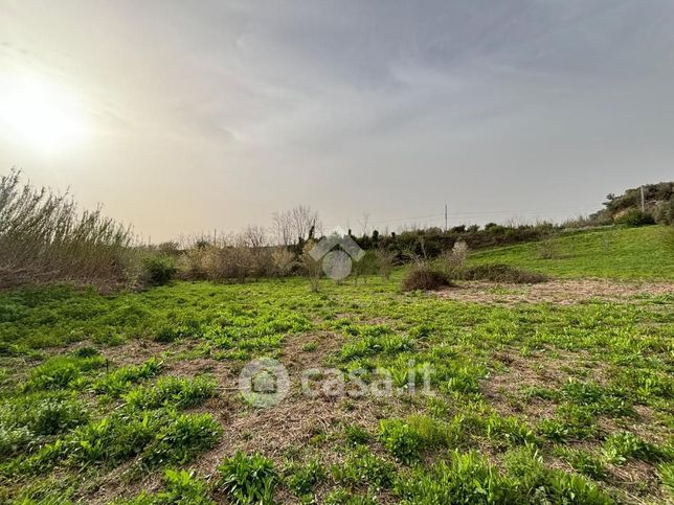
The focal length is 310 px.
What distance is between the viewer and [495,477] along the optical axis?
2.07 m

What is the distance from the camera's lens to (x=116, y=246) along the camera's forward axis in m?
15.5

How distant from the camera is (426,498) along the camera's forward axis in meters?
1.94

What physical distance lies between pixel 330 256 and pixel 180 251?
568 inches

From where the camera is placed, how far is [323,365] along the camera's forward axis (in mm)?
4426

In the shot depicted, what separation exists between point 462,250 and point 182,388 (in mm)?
15634

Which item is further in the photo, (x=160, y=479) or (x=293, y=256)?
(x=293, y=256)

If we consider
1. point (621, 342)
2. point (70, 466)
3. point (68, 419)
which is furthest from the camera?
point (621, 342)

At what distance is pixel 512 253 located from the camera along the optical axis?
83.4ft

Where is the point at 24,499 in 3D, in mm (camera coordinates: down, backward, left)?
(1639, -2045, 2073)

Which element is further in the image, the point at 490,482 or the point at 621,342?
the point at 621,342

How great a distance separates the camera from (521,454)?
2328 mm

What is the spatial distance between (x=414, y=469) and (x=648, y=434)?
206 cm

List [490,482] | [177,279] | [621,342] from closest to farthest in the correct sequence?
[490,482]
[621,342]
[177,279]

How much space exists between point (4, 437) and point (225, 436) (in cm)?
180

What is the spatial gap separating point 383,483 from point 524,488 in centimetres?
92

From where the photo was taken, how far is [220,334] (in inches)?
239

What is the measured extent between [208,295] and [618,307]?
12729 millimetres

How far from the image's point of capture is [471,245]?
3083 cm

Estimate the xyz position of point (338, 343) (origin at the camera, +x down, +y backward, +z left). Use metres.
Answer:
(1.60, -5.42, -0.03)

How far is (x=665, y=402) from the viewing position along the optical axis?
3.05m

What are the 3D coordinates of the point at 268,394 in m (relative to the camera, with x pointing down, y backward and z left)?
(1.65, -3.57, 0.79)

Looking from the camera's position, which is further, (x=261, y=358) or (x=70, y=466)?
(x=261, y=358)
